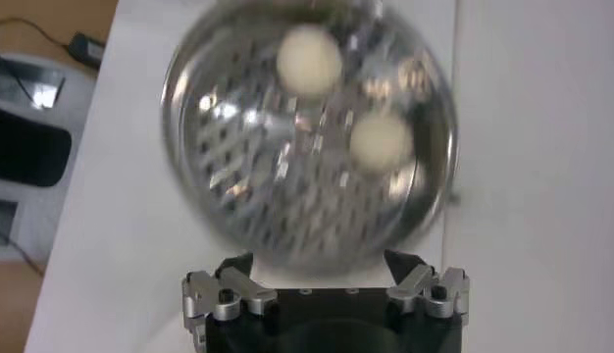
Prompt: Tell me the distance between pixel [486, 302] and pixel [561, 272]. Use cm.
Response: approximately 17.3 cm

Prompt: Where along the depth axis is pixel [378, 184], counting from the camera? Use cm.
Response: approximately 38.9 cm

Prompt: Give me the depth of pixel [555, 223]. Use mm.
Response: approximately 609 mm

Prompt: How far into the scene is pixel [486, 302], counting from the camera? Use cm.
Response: approximately 54.9 cm

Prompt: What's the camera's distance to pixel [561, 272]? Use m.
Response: approximately 0.592 m

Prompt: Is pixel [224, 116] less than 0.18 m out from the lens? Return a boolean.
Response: false

